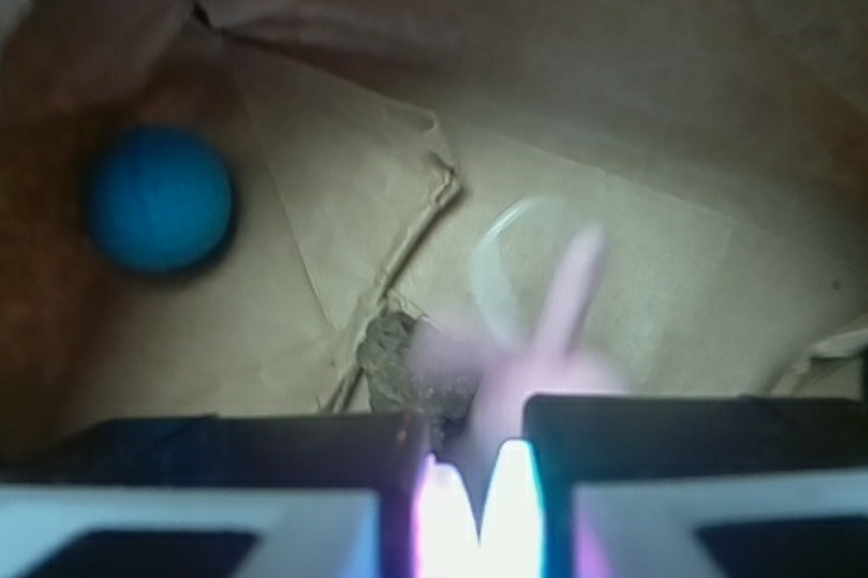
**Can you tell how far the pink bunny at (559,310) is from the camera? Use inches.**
Approx. 6.8in

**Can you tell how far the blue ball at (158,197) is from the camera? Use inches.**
Approx. 6.1in

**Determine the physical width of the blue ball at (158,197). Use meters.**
Approx. 0.039m

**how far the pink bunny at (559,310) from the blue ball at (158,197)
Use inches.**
Approx. 4.4in

